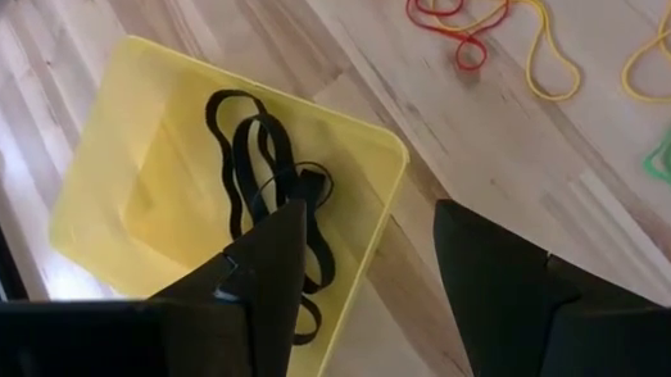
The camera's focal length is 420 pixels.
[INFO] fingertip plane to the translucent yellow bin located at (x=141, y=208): 25cm
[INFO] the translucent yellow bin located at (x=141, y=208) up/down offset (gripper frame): Down: 13cm
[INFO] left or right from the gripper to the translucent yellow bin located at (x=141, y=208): Left
